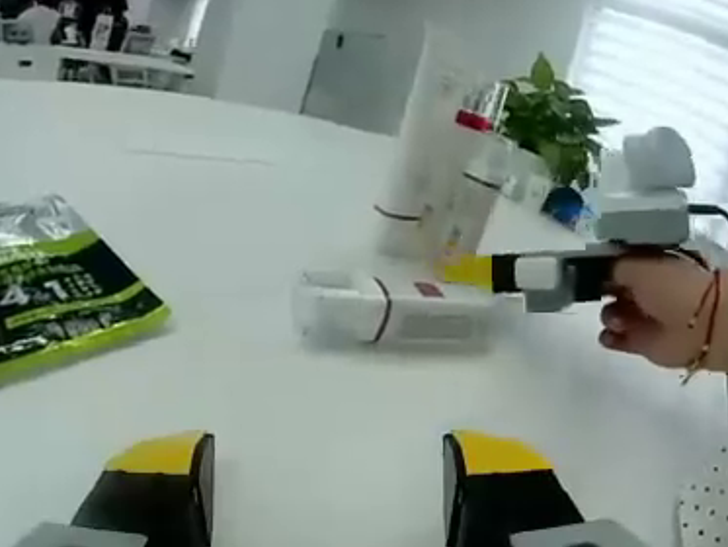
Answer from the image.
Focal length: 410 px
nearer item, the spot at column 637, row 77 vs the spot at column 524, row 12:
spot at column 637, row 77
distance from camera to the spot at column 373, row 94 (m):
3.06
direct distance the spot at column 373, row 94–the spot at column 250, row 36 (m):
1.11
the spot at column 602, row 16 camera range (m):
1.85
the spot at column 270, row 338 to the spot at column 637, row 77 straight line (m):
2.56
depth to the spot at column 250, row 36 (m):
2.34
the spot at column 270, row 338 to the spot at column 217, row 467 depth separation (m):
0.07
